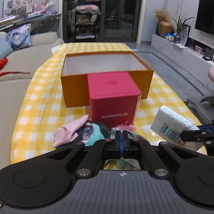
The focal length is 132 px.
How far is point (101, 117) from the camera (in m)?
0.313
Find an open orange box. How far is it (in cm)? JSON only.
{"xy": [76, 89], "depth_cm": 37.5}
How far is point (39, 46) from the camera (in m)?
0.990
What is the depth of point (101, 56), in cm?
54.1
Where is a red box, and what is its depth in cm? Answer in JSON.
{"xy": [113, 97], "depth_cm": 28.6}
